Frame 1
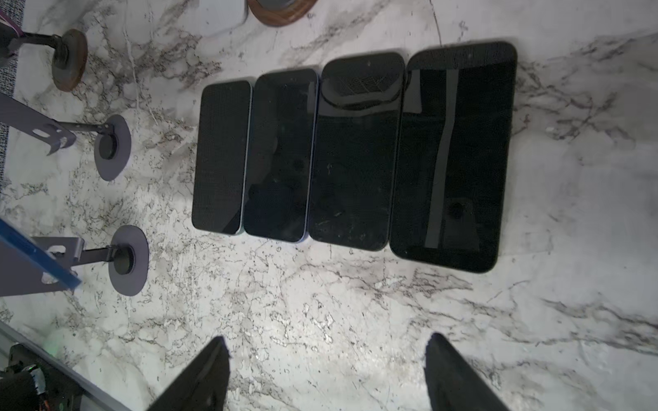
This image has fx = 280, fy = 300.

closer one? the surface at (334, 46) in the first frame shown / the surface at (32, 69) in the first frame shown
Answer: The surface at (334, 46) in the first frame shown
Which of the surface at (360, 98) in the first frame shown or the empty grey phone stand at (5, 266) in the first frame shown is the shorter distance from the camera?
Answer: The surface at (360, 98) in the first frame shown
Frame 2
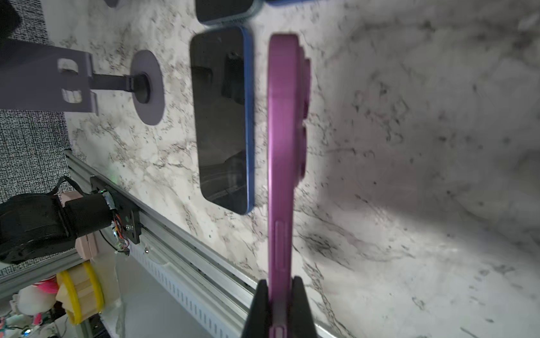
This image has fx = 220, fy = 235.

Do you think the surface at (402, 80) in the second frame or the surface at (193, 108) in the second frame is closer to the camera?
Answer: The surface at (402, 80) in the second frame
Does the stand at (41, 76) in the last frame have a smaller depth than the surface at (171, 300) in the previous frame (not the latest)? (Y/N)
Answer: Y
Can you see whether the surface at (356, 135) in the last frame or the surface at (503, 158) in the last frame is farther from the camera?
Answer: The surface at (356, 135) in the last frame
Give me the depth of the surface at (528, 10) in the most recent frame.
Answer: Roughly 3.3 inches
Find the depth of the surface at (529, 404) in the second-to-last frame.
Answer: Roughly 7.2 inches
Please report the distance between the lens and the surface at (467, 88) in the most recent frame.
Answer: Roughly 3.9 inches
